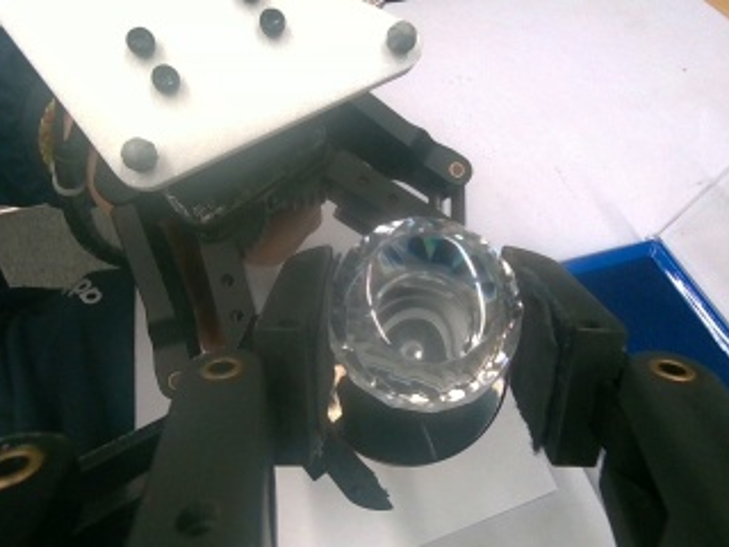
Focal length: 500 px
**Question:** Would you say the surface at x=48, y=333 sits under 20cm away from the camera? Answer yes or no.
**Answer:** No.

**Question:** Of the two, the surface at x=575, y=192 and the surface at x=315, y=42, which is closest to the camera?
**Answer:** The surface at x=315, y=42 is nearer.

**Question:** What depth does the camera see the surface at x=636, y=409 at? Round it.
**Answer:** About 6cm from the camera.

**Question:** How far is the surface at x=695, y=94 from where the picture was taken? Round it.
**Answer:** 36cm or so.

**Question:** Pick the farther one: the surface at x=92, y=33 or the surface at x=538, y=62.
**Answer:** The surface at x=538, y=62 is more distant.

